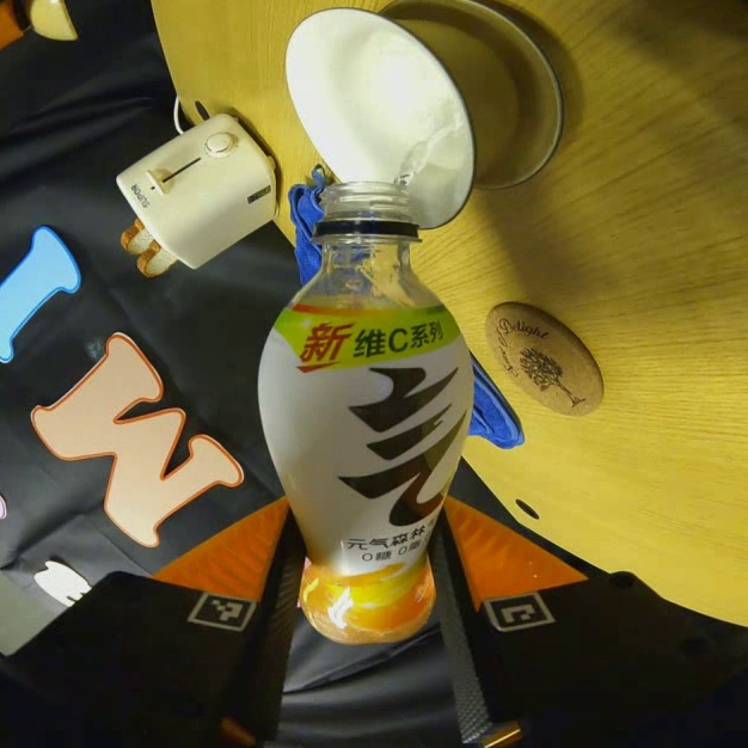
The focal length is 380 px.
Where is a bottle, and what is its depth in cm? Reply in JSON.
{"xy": [367, 357], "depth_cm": 8.5}
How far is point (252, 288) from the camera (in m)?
0.637
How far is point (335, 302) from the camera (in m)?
0.094
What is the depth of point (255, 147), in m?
0.350
